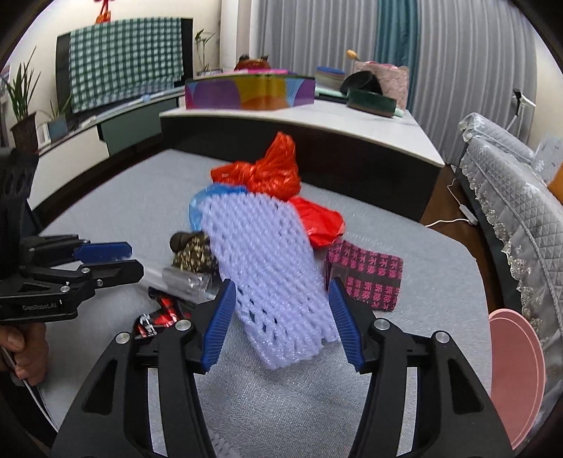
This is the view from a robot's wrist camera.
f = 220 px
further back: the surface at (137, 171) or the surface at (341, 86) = surface at (341, 86)
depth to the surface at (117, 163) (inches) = 45.0
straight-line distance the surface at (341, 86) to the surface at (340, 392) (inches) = 32.0
